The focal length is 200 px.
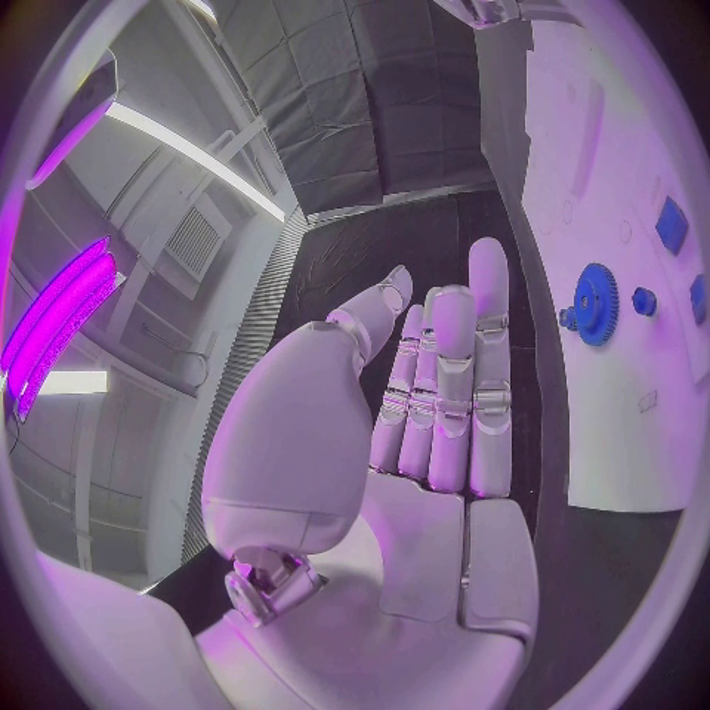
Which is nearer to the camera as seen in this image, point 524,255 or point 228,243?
point 524,255

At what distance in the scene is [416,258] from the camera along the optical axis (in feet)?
3.02

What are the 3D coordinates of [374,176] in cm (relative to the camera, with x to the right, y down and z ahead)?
(9.8, -89.8, 106.7)

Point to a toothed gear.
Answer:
[595,303]

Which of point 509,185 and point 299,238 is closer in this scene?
point 509,185

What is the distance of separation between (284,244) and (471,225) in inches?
54.88

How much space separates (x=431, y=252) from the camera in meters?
0.89

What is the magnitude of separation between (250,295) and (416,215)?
1.33 metres

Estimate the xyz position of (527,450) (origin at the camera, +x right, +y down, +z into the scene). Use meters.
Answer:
(0.580, 0.259, 0.526)

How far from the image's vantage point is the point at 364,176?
1.08 meters

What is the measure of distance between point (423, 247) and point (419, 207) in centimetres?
28.5

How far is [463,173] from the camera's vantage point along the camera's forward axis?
2.937ft

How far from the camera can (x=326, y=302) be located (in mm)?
1069

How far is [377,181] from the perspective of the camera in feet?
3.55

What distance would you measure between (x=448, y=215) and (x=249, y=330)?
1.41 metres

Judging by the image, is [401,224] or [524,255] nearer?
[524,255]

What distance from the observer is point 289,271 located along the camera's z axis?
4.433 ft

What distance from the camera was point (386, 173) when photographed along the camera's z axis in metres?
1.05
